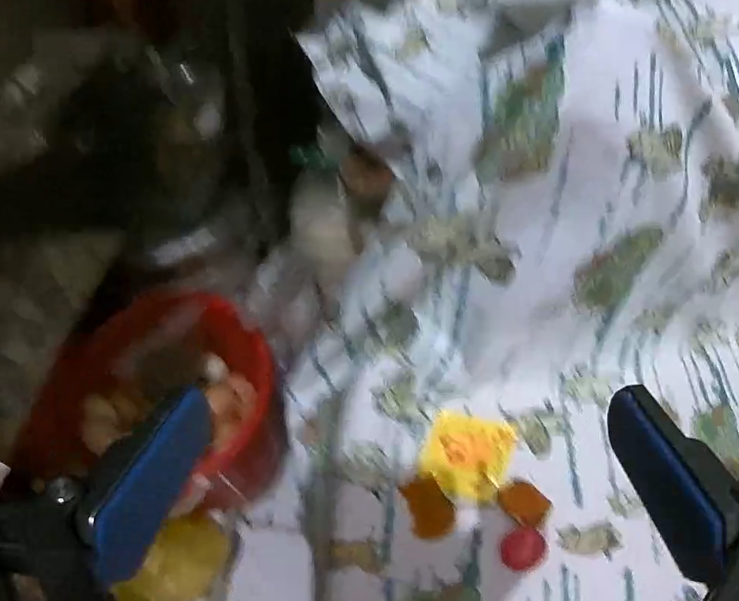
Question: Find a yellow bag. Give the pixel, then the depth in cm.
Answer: column 174, row 561, 40 cm

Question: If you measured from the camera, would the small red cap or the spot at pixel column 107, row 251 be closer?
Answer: Looks like the small red cap.

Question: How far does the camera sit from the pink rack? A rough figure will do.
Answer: I don't see any pink rack in this image.

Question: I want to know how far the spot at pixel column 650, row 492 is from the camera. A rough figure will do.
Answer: Around 8 cm.

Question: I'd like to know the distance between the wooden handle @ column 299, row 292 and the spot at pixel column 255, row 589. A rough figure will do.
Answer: This image doesn't seem to have a wooden handle in it.

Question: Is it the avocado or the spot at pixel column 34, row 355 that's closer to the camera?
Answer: There isn't an avocado in this view.

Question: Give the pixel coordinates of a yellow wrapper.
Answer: column 467, row 452

